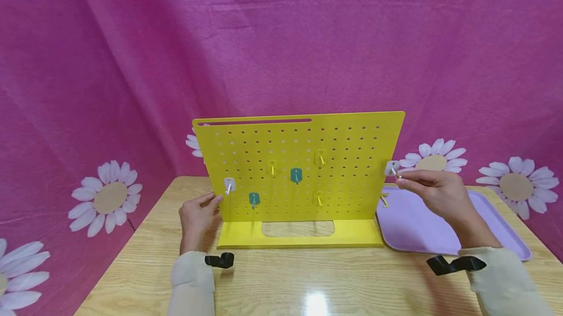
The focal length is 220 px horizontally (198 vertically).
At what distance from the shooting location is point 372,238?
0.531 meters

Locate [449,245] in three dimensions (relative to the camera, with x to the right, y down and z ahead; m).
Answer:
(0.392, 0.222, 0.503)

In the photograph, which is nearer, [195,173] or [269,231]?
[269,231]

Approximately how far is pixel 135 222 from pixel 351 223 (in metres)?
0.565

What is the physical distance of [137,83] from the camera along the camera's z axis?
537 millimetres

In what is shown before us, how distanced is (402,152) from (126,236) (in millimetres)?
764

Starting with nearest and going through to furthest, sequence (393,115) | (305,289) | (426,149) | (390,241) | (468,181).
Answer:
1. (393,115)
2. (305,289)
3. (390,241)
4. (426,149)
5. (468,181)

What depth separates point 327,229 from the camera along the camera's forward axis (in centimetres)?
56.3

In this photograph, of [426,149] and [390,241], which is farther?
[426,149]

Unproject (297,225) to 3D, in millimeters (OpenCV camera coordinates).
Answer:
(51, 195, 578)

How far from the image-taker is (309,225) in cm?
57.6

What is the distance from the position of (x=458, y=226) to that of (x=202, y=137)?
478 millimetres

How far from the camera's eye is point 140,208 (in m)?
0.589

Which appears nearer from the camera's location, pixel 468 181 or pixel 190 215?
pixel 190 215

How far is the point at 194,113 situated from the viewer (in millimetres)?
571

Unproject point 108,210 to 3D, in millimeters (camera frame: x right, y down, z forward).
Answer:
(-369, 126, 479)

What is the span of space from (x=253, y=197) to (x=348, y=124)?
0.287 meters

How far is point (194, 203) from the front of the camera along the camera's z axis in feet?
1.618

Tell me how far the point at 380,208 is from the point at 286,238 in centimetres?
27.4

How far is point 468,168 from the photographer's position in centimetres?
62.3

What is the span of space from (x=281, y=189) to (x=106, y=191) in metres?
0.372

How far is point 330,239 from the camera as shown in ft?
1.766

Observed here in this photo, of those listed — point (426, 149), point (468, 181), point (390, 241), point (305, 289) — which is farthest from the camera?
point (468, 181)
